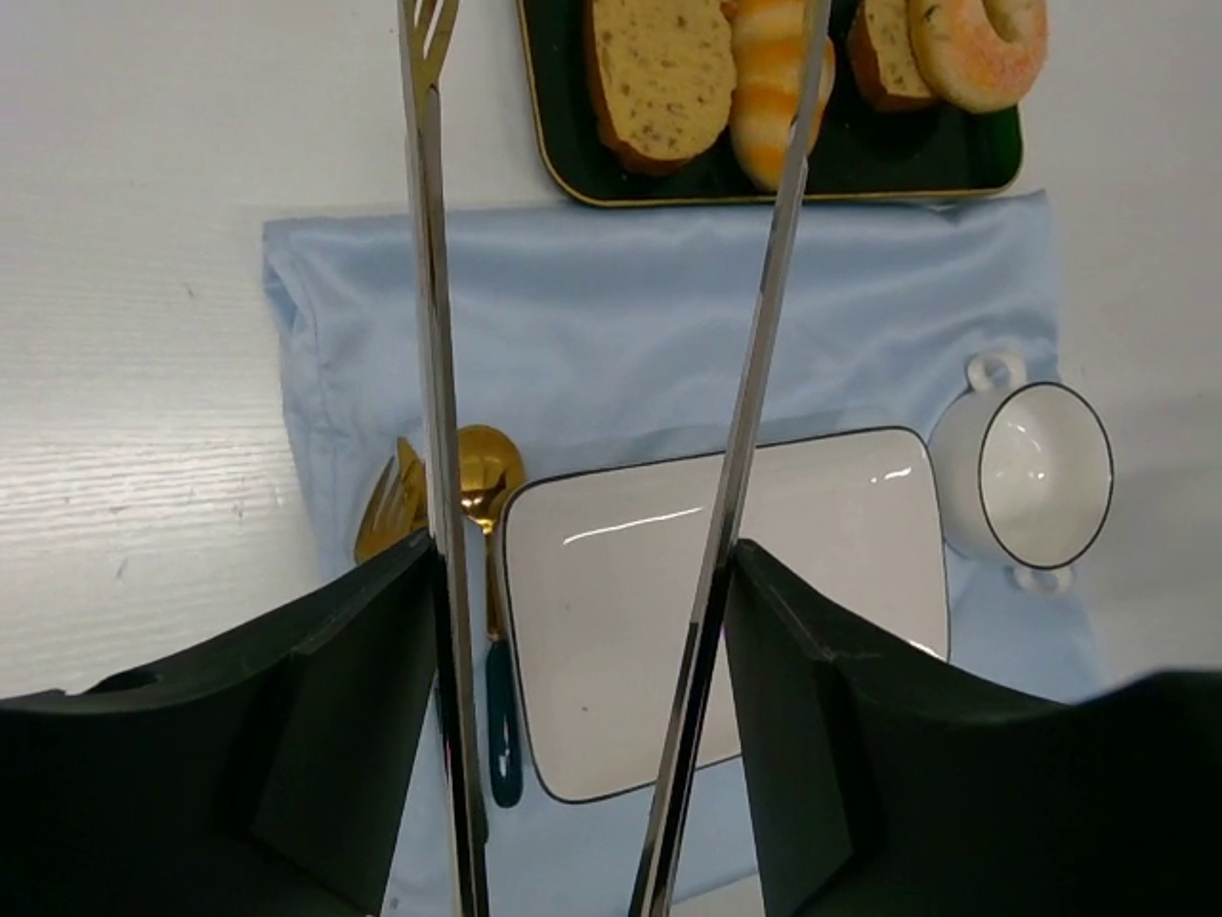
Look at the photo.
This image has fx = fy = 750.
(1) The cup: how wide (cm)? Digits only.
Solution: 11.5
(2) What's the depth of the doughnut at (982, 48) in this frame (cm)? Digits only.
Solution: 39.8
